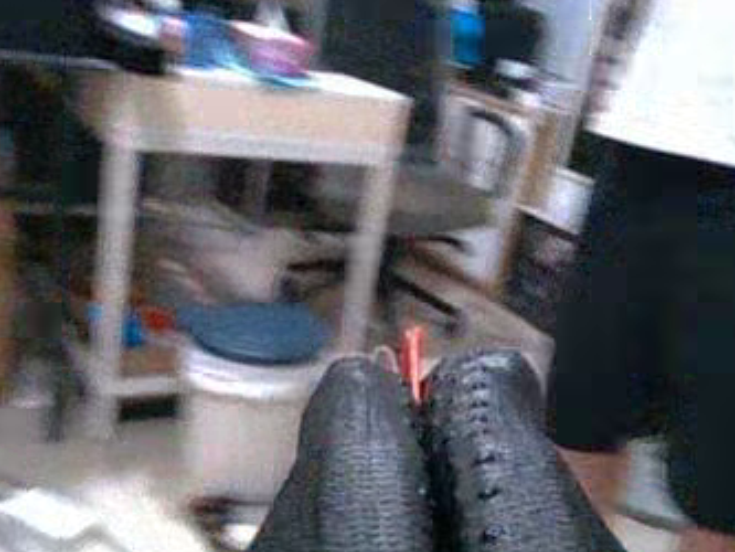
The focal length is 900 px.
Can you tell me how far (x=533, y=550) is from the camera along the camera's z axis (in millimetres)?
64

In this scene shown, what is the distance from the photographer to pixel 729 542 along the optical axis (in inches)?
40.93

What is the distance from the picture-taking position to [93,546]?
4.556 ft

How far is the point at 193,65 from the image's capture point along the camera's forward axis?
1585 millimetres

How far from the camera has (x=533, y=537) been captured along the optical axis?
0.212 ft

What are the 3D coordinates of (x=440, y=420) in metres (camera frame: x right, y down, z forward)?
(0.007, 0.013, 0.081)

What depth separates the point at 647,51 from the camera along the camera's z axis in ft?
3.26

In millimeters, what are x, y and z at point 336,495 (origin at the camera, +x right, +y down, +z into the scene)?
(-2, 17, 67)

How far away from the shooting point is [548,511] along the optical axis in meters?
0.07

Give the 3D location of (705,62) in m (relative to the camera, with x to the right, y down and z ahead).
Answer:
(0.340, -0.214, 0.922)

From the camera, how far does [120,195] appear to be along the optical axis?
5.035 feet

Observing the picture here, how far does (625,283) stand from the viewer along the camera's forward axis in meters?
1.06
